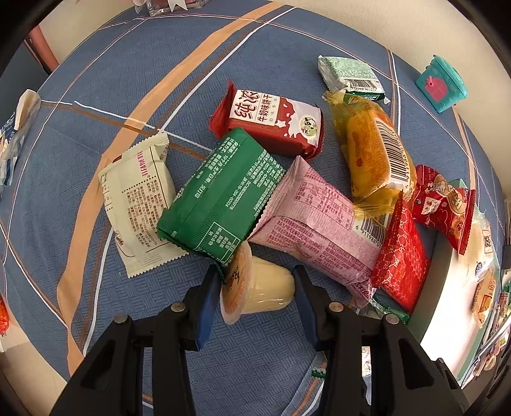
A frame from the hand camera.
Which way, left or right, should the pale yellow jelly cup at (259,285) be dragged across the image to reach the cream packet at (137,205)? left
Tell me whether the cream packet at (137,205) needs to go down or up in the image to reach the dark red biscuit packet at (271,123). up
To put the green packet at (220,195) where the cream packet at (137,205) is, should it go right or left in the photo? left
